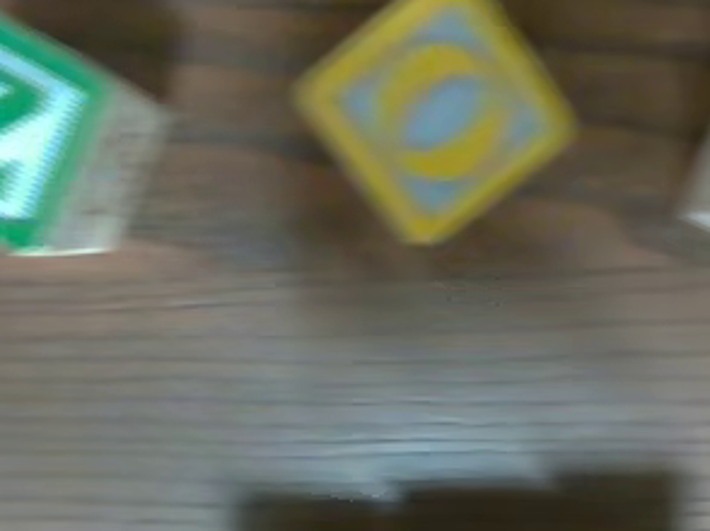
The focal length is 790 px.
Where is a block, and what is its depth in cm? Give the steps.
Pixel: (433, 104)
Endpoints: (371, 22), (507, 191)
Span in pixels = √((507 − 371)² + (191 − 22)²) = 217 px
True span ≈ 3.1 cm
Depth = focal length × true span / span in pixels = 790 × 3.1 / 217 = 11.3 cm
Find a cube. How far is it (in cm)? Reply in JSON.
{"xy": [8, 138], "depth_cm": 11.5}
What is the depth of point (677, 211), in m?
0.15
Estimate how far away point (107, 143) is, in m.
0.12
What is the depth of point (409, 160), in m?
0.12
